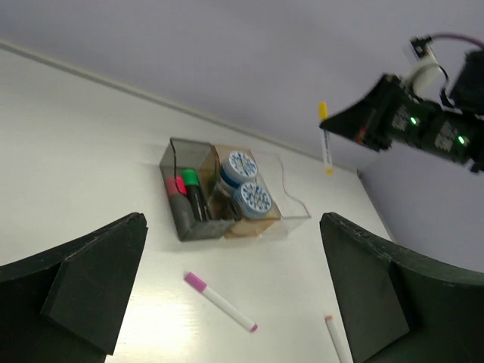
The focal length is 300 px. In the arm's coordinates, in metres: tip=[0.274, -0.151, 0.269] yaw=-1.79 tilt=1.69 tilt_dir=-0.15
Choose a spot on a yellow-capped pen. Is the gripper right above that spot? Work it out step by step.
Yellow-capped pen: at (323, 109)
Going straight down, the gripper lands at: (109, 361)
Offset right in the picture ≈ 0.186 m
Offset up in the picture ≈ 0.348 m
Picture right, in the arm's axes = (cos(yaw), sin(yaw)) = (cos(-1.79), sin(-1.79)) = (-0.217, -0.976)
Picture up, in the arm's axes = (-sin(yaw), cos(yaw)) = (0.976, -0.217)
Move = offset right × picture right + offset up × picture up = 0.186 × (-0.217, -0.976) + 0.348 × (0.976, -0.217) = (0.299, -0.257) m
Target = tip + move = (0.274, -0.151) + (0.299, -0.257) = (0.573, -0.408) m
Length of the move = √(0.299² + (-0.257)²) = 0.394 m
Lined up (within 0.02 m)? 0.394 ≥ 0.02, so no
